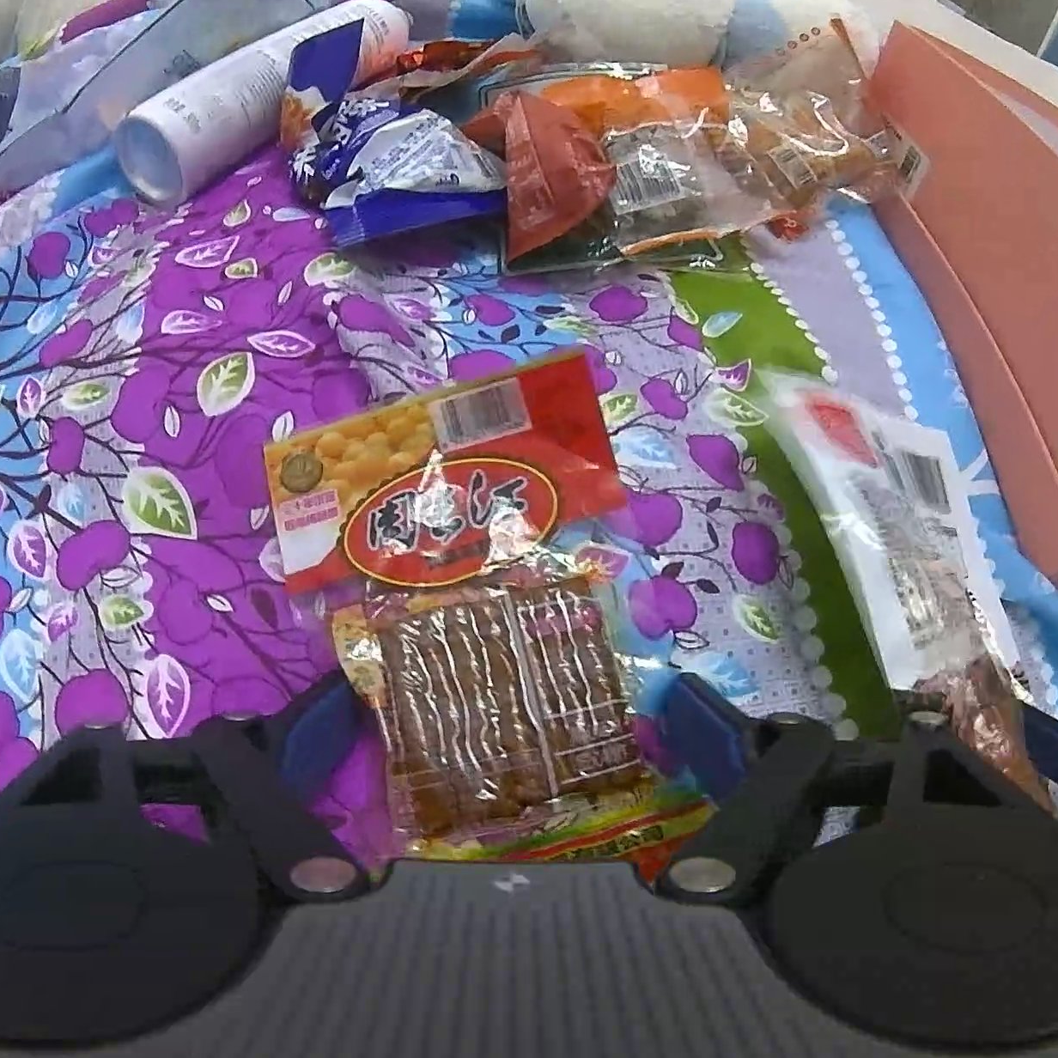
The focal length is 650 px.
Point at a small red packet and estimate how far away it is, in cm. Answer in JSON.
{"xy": [437, 489], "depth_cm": 16.6}
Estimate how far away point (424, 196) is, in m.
0.225
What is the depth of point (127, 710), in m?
0.147
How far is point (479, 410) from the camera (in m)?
0.172
